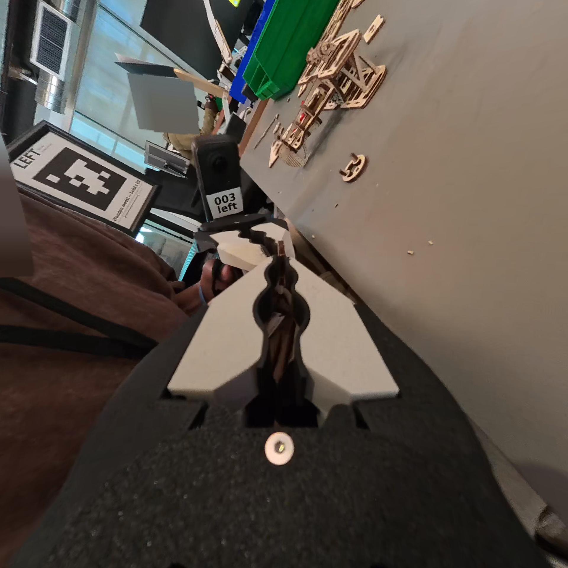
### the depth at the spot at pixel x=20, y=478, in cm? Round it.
Maybe 14cm.

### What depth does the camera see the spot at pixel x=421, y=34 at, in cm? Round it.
That's 21cm.

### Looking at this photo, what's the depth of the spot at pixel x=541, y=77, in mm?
Roughly 112mm from the viewpoint.

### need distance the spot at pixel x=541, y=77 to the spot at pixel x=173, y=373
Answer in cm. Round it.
20cm

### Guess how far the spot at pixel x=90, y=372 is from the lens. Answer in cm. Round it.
Roughly 21cm.

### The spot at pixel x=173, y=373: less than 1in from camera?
Nope.

